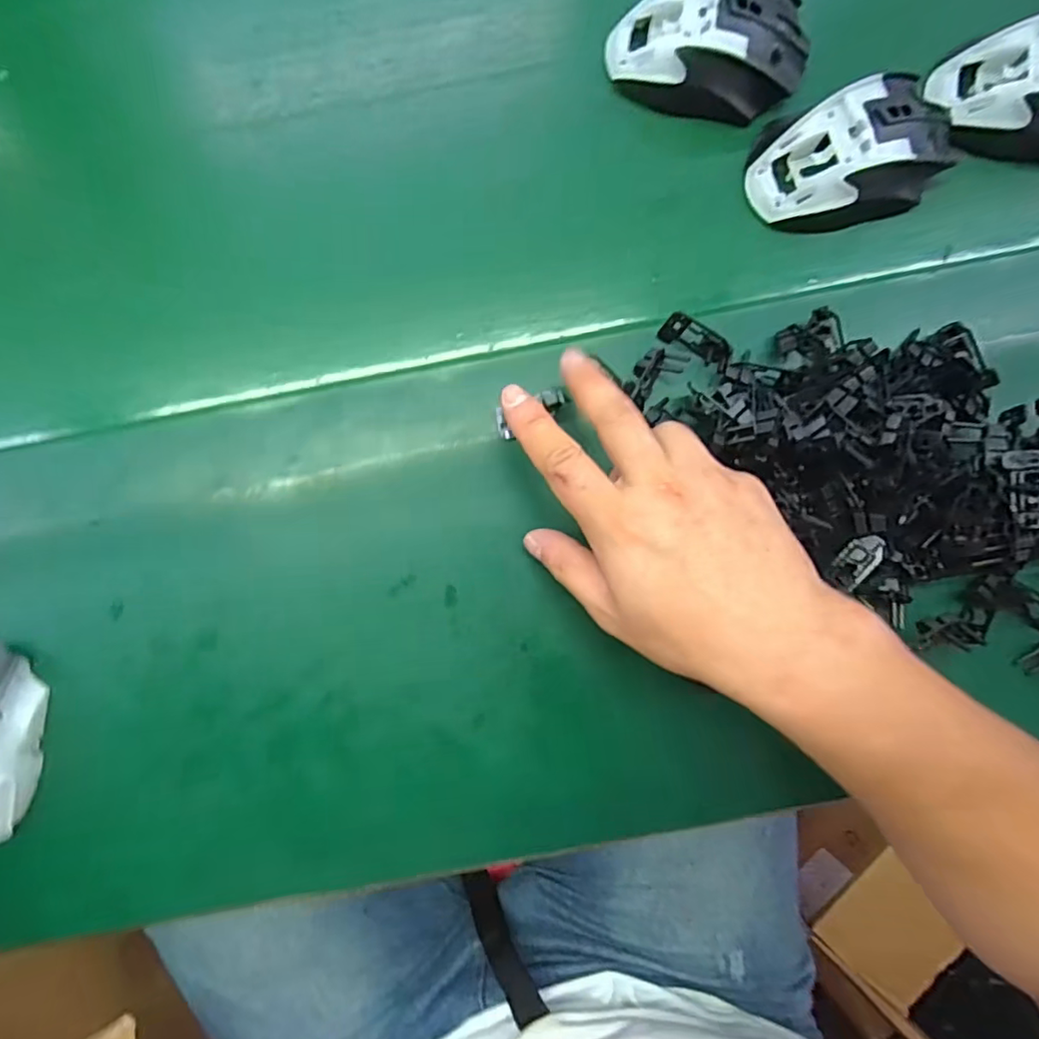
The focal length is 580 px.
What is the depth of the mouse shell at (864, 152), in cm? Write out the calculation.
Edge pixels: (754, 215), (943, 116)
True size ≈ 12.5 cm
Size in pixels = √((943 − 754)² + (215 − 116)²) = 213 px
Depth = focal length × true size ÷ size in pixels = 580 × 12.5 ÷ 213 = 34.0 cm
